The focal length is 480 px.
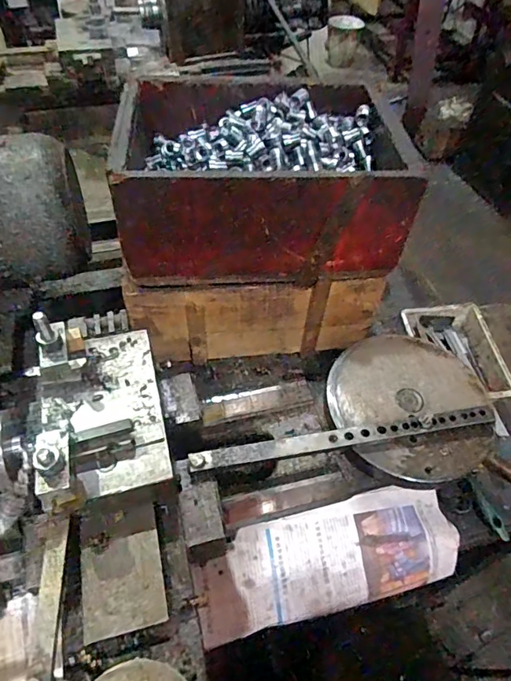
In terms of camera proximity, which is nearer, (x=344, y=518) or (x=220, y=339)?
(x=344, y=518)

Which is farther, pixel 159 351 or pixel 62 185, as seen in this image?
pixel 159 351

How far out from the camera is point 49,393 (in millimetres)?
478

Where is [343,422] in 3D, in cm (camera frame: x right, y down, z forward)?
(9.8, 9.1, 53.2)

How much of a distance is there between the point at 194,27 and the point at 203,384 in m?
0.794

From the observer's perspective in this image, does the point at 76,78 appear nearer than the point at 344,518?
No

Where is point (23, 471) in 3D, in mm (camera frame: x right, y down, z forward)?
(-192, 109, 399)

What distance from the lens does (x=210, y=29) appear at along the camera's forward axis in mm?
1029

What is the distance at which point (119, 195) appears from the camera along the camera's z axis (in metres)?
0.515

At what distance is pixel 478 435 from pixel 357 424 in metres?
0.133

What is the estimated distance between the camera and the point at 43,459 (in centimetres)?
37.3

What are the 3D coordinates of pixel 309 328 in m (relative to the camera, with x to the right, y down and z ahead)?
(0.080, -0.018, 0.711)

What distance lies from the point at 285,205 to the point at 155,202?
0.145 metres

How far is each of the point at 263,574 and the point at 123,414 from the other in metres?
0.249

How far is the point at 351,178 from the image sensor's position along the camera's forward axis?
52.1 centimetres

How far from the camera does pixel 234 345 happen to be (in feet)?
2.372

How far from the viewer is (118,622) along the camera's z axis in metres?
0.391

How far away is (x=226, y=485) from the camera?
0.508 metres

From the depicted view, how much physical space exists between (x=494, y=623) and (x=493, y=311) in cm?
104.0

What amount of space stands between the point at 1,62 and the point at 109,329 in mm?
944

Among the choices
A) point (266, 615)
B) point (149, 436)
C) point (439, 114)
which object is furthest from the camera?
point (439, 114)

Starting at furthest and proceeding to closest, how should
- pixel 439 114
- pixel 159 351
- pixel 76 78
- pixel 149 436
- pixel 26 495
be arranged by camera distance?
pixel 439 114 > pixel 76 78 > pixel 159 351 > pixel 149 436 > pixel 26 495

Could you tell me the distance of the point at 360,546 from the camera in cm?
56.5
